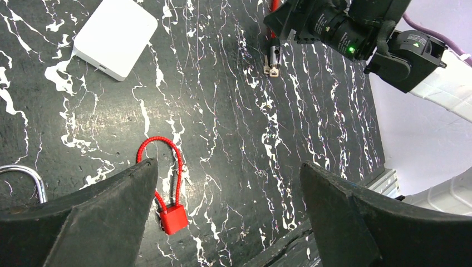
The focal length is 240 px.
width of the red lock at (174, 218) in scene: 0.034 m.
